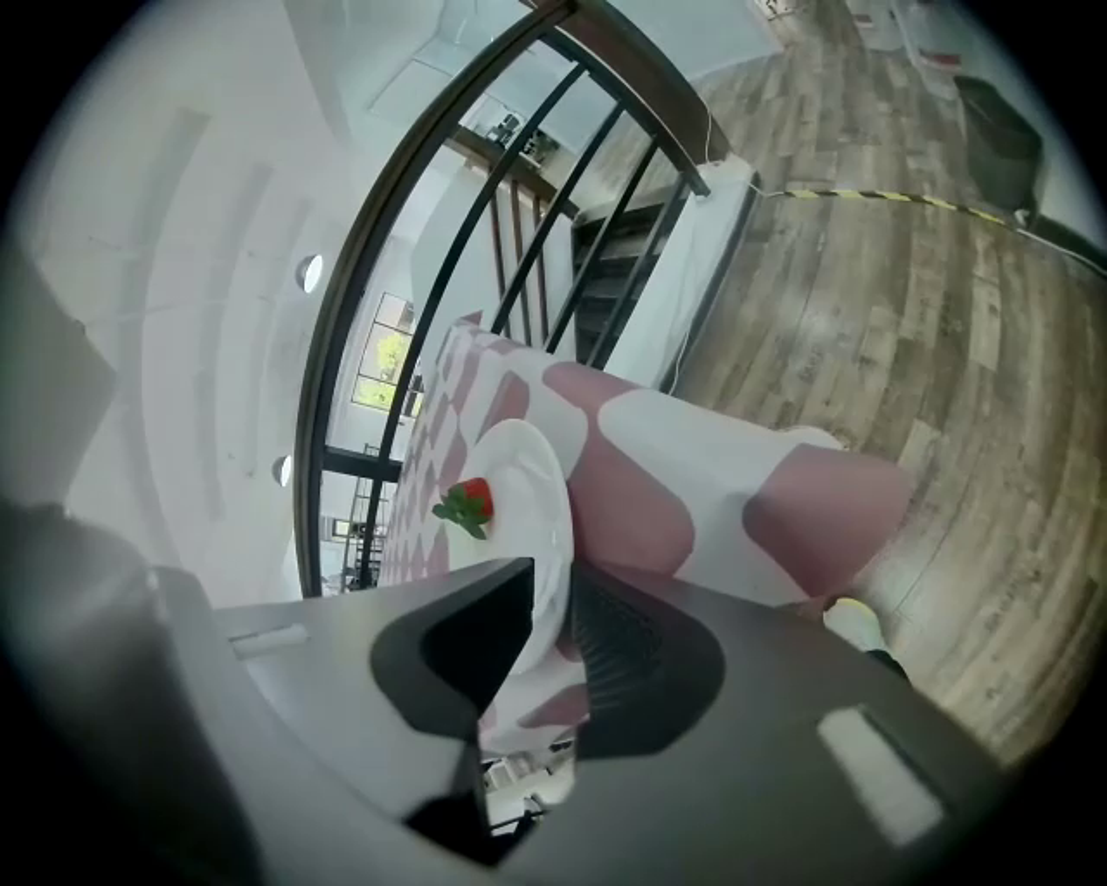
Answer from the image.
- open gripper how much for the strawberry?
- 3.4 centimetres.
- From this vantage point, how far off is the strawberry?
- 16.0 centimetres.
- Work out how far the strawberry at pixel (x=469, y=507) is from the plate at pixel (x=518, y=487).
- 3.7 centimetres.
